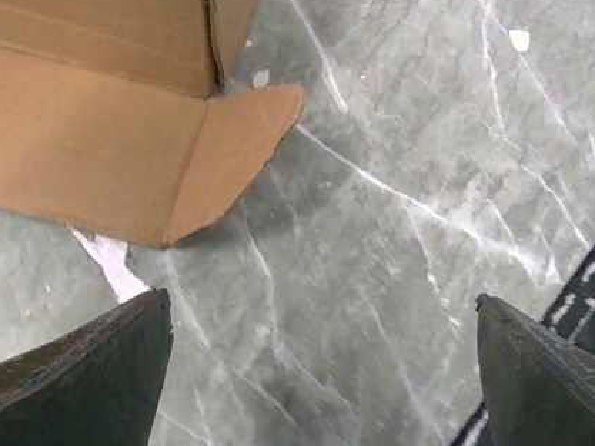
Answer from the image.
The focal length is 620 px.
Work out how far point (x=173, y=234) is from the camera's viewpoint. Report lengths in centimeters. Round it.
21 cm or so.

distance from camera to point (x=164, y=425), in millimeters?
I'd estimate 194 mm.

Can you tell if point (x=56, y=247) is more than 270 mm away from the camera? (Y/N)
N

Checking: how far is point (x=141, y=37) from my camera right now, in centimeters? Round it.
20 cm, roughly.

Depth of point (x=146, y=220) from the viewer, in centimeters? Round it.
21 cm.

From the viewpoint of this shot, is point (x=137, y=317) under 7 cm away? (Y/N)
N

